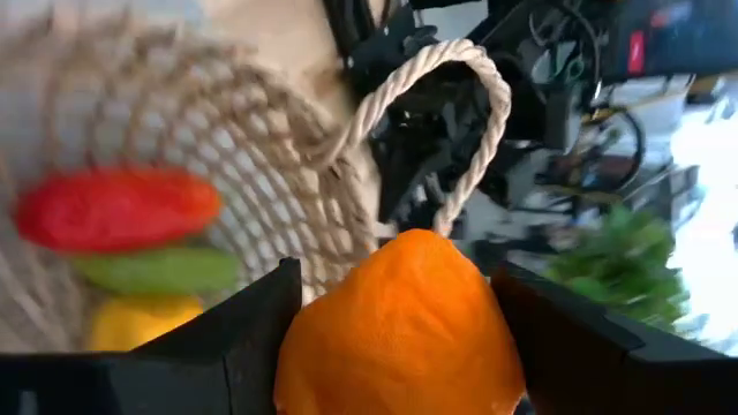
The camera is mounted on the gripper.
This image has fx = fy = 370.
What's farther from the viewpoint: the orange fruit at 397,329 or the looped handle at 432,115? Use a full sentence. Seen from the camera, of the orange fruit at 397,329 and the looped handle at 432,115 the further one is the looped handle.
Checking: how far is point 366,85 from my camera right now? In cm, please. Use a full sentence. Relative to the camera, point 366,85 sits at a depth of 51.6 cm.
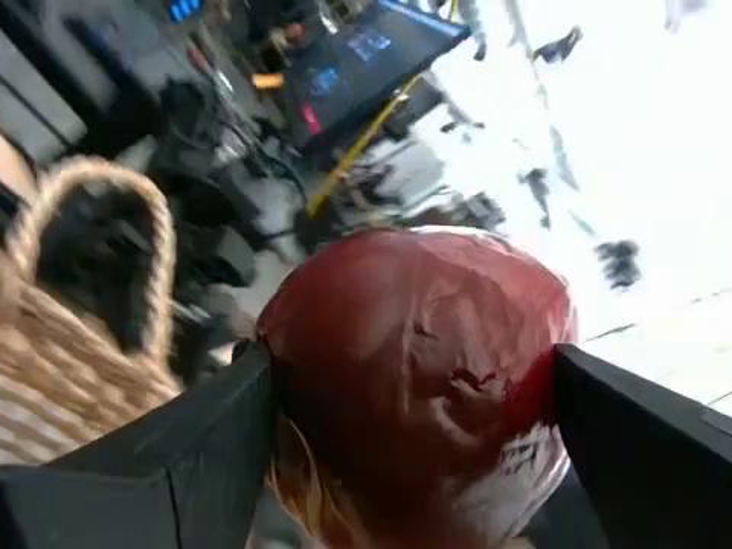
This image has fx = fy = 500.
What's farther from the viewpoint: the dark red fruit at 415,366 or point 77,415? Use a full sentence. Seen from the camera, of the dark red fruit at 415,366 and point 77,415 the further one is point 77,415.
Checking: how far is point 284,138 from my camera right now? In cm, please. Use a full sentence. Relative to the camera, point 284,138 sits at a depth of 141.9 cm.
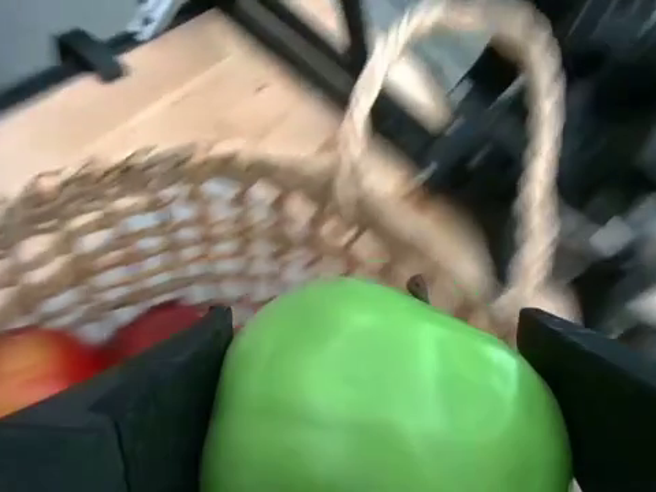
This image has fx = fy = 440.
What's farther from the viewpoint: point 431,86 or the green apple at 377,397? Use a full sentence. Seen from the camera, of point 431,86 and the green apple at 377,397 the further one is point 431,86.
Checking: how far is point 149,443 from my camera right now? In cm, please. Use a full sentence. Relative to the camera, point 149,443 sits at a depth of 6.8 cm.
